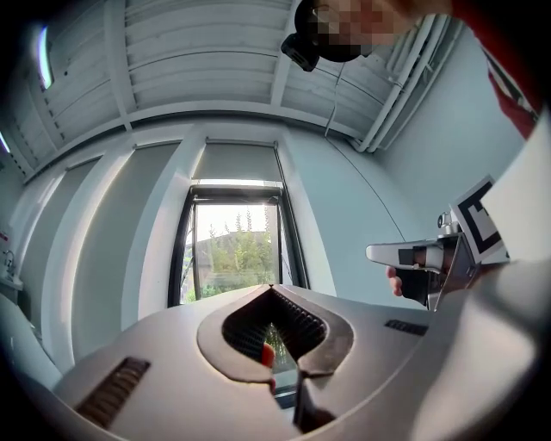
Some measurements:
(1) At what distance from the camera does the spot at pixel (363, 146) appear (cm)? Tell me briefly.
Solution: From where the picture was taken, the spot at pixel (363, 146) is about 132 centimetres away.
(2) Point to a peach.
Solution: The camera can't see the peach from here.
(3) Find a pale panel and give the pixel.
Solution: (238, 162)
